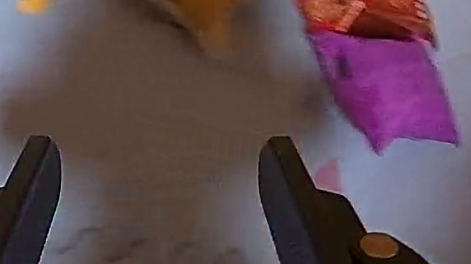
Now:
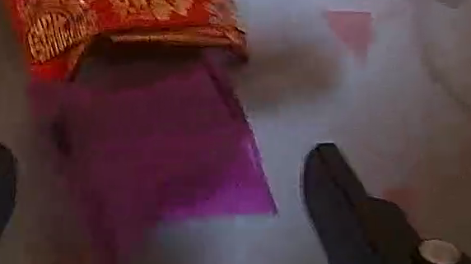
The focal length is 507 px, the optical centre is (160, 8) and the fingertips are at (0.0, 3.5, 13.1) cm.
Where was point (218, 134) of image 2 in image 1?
[428, 85]
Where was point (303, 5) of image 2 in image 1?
[466, 20]
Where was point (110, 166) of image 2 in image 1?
[373, 89]
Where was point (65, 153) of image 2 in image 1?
[345, 76]
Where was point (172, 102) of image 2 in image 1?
[404, 58]
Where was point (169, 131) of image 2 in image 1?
[402, 74]
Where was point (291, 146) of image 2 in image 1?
[466, 107]
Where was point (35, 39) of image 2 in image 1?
[313, 6]
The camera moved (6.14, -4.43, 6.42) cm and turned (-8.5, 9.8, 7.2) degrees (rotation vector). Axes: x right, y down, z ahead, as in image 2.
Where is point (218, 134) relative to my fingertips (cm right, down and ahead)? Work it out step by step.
Match in image 1: (428, 85)
Lens distortion: noticeable, but triangulation still works here
Without the rotation = (428, 85) rotated by (8.5, -9.8, -7.2) degrees = (326, -20)
Shift in y = -20 - 134 = -154 px
Pixels from centre = -20 - 8 = -28 px
Depth = (focal length * move down - pixels from centre * move ahead) / shift = (507 * (-4.43) - (-28) * 6.42) / (-154) = (-2246.01 - (-179.76)) / (-154) = -2066.25 / (-154) = 13.4 cm
Right of the camera = (x - centre x) * depth / focal length = (218 - 160) * 13.4 / 507 = 1.5 cm
Down from the camera = (y - centre y) * depth / focal length = (134 - 8) * 13.4 / 507 = 3.3 cm
Offset = (right, down, depth) - fingertips = (1.5, 3.3, 13.4) - (0.0, 3.5, 13.1) = (1.5, -0.2, 0.3) cm
Between the fingers? yes
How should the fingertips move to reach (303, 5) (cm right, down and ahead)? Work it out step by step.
Match in image 1: (466, 20)
Lens distortion: noticeable, but triangulation still works here
Without the rotation = (466, 20) rotated by (8.5, -9.8, -7.2) degrees = (355, -84)
Shift in y = -84 - 5 = -89 px
Pixels from centre = -84 - 8 = -92 px
Depth = (focal length * move down - pixels from centre * move ahead) / shift = (507 * (-4.43) - (-92) * 6.42) / (-89) = (-2246.01 - (-590.64)) / (-89) = -1655.37 / (-89) = 18.6 cm
Right of the camera = (x - centre x) * depth / focal length = (303 - 160) * 18.6 / 507 = 5.2 cm
Down from the camera = (y - centre y) * depth / focal length = (5 - 8) * 18.6 / 507 = -0.1 cm
Offset = (right, down, depth) - fingertips = (5.2, -0.1, 18.6) - (0.0, 3.5, 13.1) = (5.2, -3.6, 5.5) cm
Between the fingers? no
